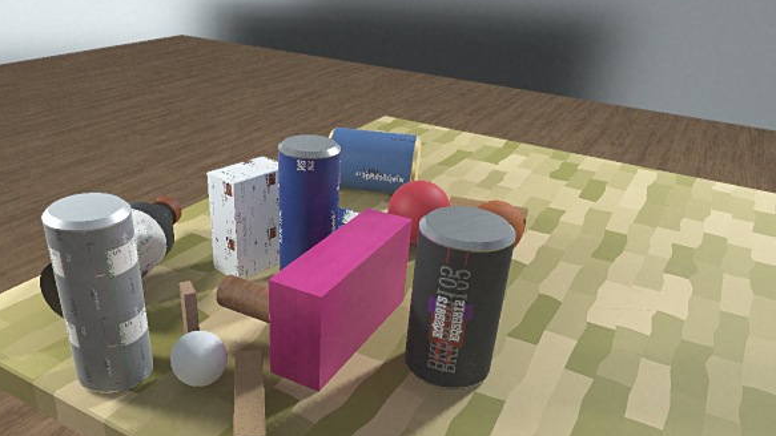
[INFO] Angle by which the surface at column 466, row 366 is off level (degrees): 90 degrees
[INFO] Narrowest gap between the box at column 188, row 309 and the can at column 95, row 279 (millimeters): 29 mm
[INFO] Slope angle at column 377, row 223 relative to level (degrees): 0 degrees
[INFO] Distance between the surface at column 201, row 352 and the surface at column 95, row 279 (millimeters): 86 mm
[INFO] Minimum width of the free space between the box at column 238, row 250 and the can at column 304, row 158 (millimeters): 16 mm
